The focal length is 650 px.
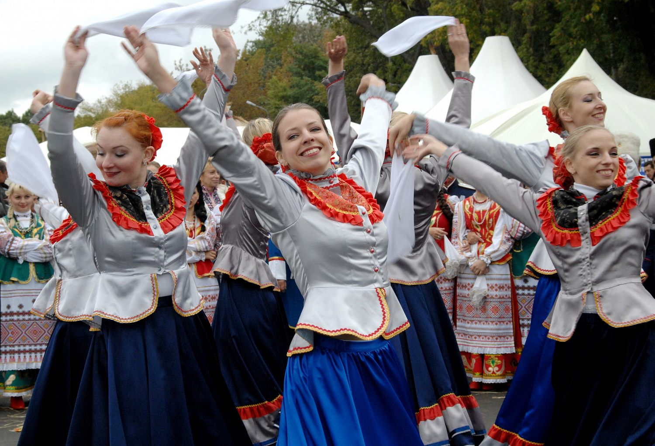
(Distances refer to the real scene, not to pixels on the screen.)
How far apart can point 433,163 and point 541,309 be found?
1.18 m

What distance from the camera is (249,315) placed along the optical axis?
4652 millimetres

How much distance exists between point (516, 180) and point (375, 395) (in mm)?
1486

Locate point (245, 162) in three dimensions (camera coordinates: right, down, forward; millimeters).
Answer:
(-305, -226, 2424)

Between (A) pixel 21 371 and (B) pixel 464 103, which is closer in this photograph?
(B) pixel 464 103

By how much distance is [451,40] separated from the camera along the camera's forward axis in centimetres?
377

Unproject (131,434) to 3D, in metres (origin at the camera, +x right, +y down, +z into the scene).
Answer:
(-0.87, 0.94, 2.88)

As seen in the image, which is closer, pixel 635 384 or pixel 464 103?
pixel 635 384

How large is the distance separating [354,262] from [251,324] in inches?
83.6

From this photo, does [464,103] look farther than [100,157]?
Yes

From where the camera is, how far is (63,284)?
3418 mm

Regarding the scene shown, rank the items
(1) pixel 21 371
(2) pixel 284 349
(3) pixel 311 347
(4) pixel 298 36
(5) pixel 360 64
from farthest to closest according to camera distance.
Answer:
(4) pixel 298 36 > (5) pixel 360 64 > (1) pixel 21 371 > (2) pixel 284 349 > (3) pixel 311 347

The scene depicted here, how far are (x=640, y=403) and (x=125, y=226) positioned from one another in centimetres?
242

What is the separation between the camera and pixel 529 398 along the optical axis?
12.1 feet

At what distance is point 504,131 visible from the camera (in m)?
10.6

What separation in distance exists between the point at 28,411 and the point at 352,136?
7.78ft

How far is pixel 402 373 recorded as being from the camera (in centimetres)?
287

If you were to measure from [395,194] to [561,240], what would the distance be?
822 millimetres

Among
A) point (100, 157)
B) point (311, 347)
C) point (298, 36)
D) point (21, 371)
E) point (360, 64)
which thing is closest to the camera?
point (311, 347)

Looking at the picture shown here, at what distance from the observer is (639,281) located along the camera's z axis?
3021mm

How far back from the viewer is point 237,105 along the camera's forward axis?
30344 mm

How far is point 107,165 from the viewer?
10.2 ft

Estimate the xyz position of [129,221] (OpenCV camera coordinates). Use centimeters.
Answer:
(-93, -1, 305)
